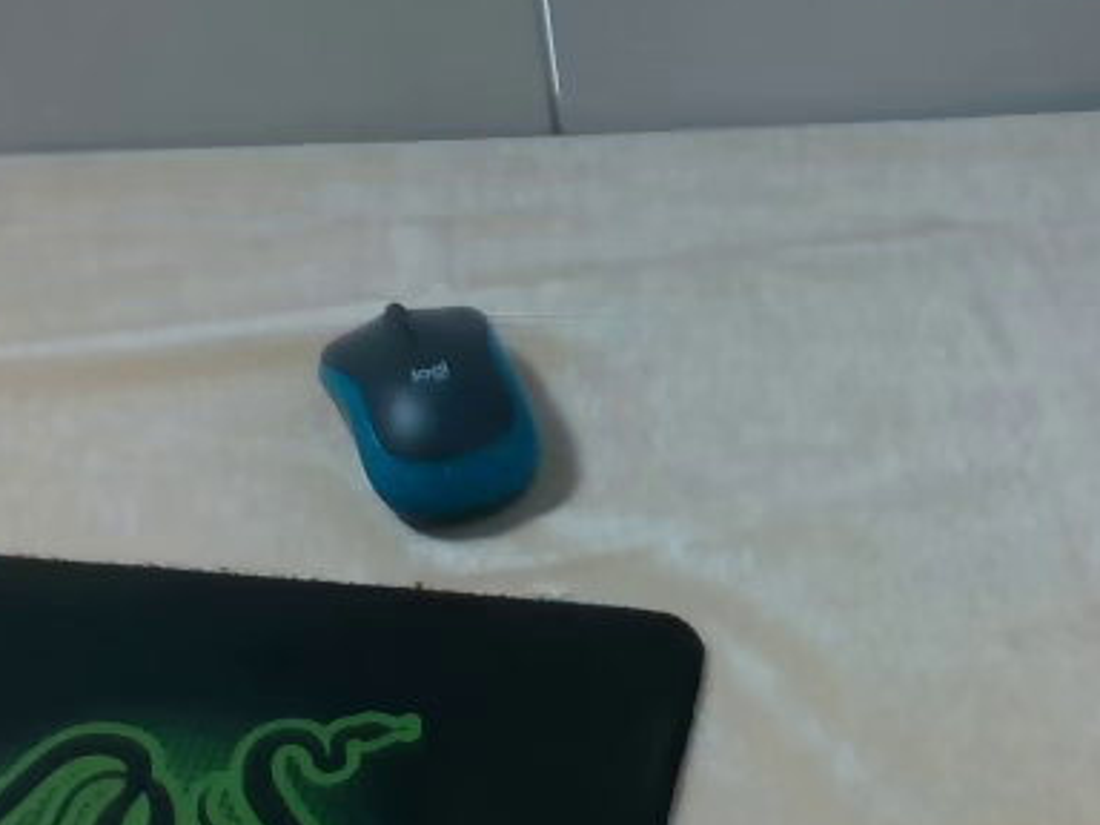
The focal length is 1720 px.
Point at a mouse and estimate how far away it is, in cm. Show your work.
Pixel: (431, 396)
Edges: (360, 449), (516, 371)
Apparent size = √((516 - 360)² + (449 - 371)²) = 174 px
Actual size ≈ 5.4 cm
Distance = focal length · actual size / apparent size = 1720 · 5.4 / 174 = 53.4 cm
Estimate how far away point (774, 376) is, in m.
0.56
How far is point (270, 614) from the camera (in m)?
0.50
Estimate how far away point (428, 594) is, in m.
0.51
